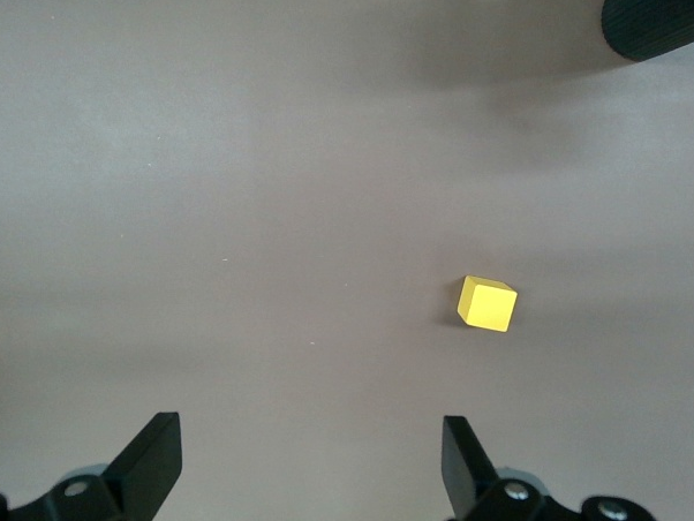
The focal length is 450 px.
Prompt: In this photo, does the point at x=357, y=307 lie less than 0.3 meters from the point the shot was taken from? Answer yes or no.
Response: no

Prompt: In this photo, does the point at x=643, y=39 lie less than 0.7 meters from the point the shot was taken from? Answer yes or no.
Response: yes

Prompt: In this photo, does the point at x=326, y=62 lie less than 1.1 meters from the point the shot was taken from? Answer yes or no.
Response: yes

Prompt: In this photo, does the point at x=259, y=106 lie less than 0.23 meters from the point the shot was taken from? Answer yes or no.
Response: no

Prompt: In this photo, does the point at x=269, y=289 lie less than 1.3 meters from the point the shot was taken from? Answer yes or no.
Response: yes

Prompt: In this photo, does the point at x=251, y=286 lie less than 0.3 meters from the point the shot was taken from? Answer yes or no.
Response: no

